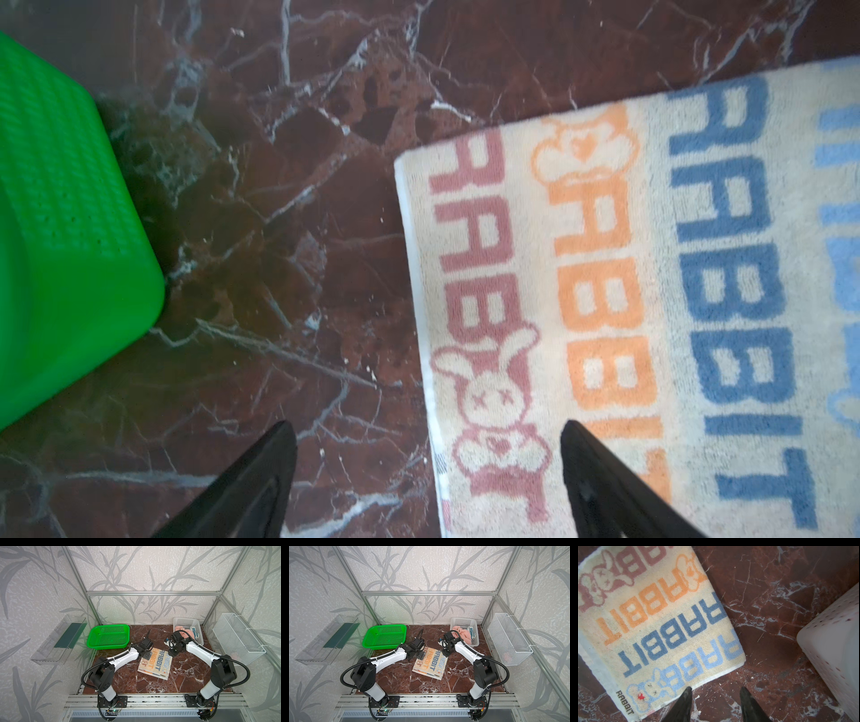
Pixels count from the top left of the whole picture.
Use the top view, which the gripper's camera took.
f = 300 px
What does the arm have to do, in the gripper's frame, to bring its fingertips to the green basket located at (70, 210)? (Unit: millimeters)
Head 201 millimetres left, 39 millimetres up and 108 millimetres forward.
